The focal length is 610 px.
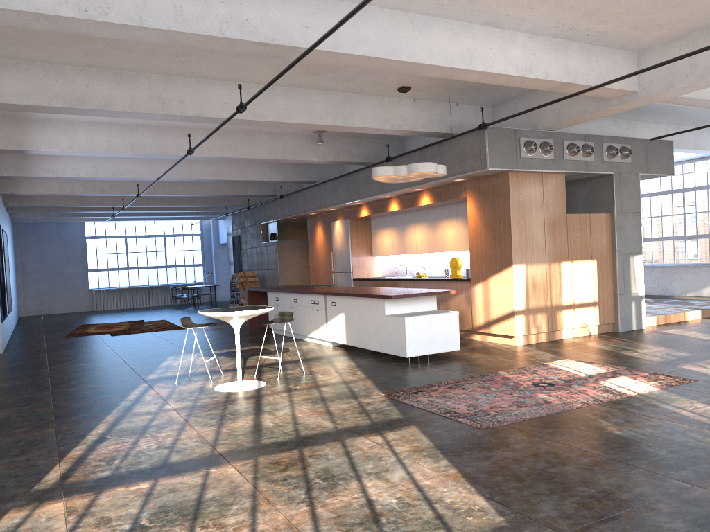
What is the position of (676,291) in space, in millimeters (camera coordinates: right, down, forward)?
(8341, 355, 17346)

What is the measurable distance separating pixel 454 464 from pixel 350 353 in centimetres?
548

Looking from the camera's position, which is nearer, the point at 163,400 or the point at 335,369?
the point at 163,400

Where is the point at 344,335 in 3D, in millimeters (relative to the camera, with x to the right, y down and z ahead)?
(-587, 914, 9972)

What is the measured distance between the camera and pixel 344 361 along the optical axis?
896 cm

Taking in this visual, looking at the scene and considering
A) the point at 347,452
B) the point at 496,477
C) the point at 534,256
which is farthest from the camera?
the point at 534,256

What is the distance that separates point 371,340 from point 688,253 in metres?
11.7

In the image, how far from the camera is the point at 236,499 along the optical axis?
3.84 m

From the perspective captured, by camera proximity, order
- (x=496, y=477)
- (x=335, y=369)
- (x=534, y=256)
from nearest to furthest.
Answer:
(x=496, y=477) < (x=335, y=369) < (x=534, y=256)

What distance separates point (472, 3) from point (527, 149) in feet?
11.8

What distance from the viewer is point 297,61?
567cm

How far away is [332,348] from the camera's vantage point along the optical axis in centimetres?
1040

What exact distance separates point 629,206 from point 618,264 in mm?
1048

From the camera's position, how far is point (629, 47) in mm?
7749

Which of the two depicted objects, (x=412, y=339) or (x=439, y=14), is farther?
(x=412, y=339)

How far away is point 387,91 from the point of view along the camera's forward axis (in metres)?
9.21

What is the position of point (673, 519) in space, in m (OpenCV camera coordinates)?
(1.55, 1.27, 3.24)

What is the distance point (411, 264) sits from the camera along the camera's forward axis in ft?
44.3

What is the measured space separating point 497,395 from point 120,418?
381 centimetres

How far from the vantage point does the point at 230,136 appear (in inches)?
442

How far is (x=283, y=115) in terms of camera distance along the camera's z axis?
341 inches

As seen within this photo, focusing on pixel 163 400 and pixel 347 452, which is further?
pixel 163 400

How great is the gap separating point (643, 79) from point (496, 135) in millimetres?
2126
